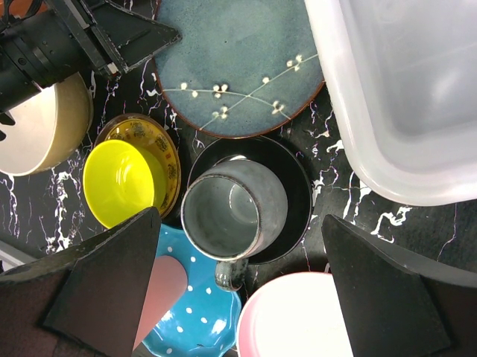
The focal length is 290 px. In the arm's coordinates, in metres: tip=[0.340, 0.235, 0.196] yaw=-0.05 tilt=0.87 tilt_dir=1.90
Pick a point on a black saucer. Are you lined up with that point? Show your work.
Black saucer: pixel (262, 150)
Spot straight below the gripper: (304, 187)
Gap right in the picture ~ -0.044 m
Gap up in the picture ~ 0.038 m
Picture right, in the arm's axes = (cos(yaw), sin(yaw)) = (cos(-0.05), sin(-0.05)) = (0.999, -0.050)
Picture up, in the arm's axes = (-sin(yaw), cos(yaw)) = (0.050, 0.999)
Move = gap right * picture right + gap up * picture up = -0.044 * (0.999, -0.050) + 0.038 * (0.050, 0.999) = (-0.042, 0.040) m
Target = tip + move = (0.340, 0.235) + (-0.042, 0.040) = (0.298, 0.275) m
Length of the move = sqrt((-0.042)**2 + 0.040**2) = 0.058 m
Lined up (within 0.02 m)? 0.058 >= 0.02, so no
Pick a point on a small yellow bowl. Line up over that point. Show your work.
Small yellow bowl: pixel (123, 175)
Spot straight below the gripper: (304, 187)
Gap right in the picture ~ -0.244 m
Gap up in the picture ~ 0.008 m
Picture right, in the arm's axes = (cos(yaw), sin(yaw)) = (cos(-0.05), sin(-0.05)) = (0.999, -0.050)
Picture up, in the arm's axes = (-sin(yaw), cos(yaw)) = (0.050, 0.999)
Move = gap right * picture right + gap up * picture up = -0.244 * (0.999, -0.050) + 0.008 * (0.050, 0.999) = (-0.243, 0.020) m
Target = tip + move = (0.340, 0.235) + (-0.243, 0.020) = (0.097, 0.255) m
Length of the move = sqrt((-0.243)**2 + 0.020**2) = 0.244 m
Lined up to begin with (within 0.02 m)? 0.244 >= 0.02, so no
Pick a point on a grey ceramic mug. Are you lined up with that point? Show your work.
Grey ceramic mug: pixel (234, 208)
Spot straight below the gripper: (304, 187)
Gap right in the picture ~ -0.086 m
Gap up in the picture ~ -0.029 m
Picture right, in the arm's axes = (cos(yaw), sin(yaw)) = (cos(-0.05), sin(-0.05)) = (0.999, -0.050)
Picture up, in the arm's axes = (-sin(yaw), cos(yaw)) = (0.050, 0.999)
Move = gap right * picture right + gap up * picture up = -0.086 * (0.999, -0.050) + (-0.029) * (0.050, 0.999) = (-0.087, -0.025) m
Target = tip + move = (0.340, 0.235) + (-0.087, -0.025) = (0.253, 0.210) m
Length of the move = sqrt((-0.087)**2 + (-0.025)**2) = 0.091 m
Lined up (within 0.02 m)? 0.091 >= 0.02, so no
